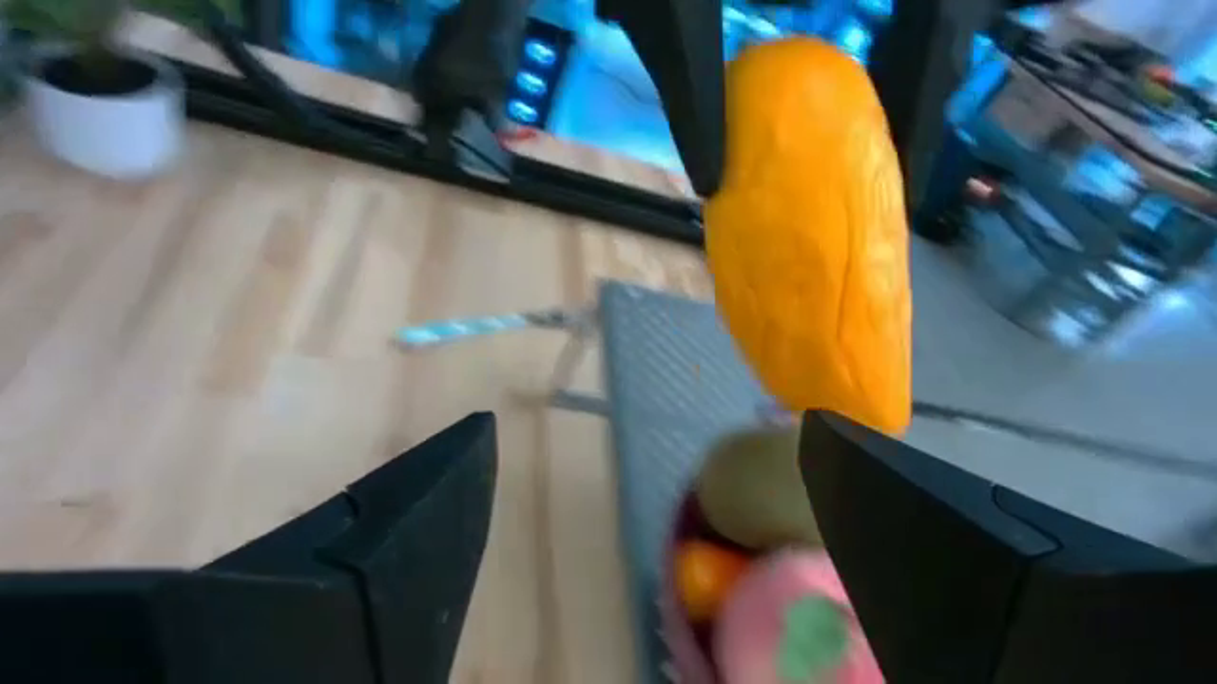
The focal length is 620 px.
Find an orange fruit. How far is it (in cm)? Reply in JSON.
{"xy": [805, 209], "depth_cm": 15.1}
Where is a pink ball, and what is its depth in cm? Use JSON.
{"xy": [792, 576], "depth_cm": 19.9}
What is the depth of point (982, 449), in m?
2.205
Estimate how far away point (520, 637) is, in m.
0.392
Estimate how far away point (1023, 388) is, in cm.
260.1
